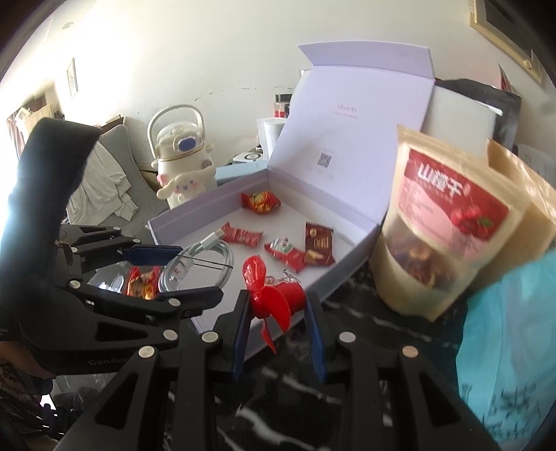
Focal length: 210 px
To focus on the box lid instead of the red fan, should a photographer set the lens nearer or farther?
Farther
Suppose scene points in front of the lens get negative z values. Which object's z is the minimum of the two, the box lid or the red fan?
The box lid
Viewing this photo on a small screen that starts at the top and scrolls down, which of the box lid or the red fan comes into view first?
The box lid
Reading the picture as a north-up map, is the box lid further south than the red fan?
No
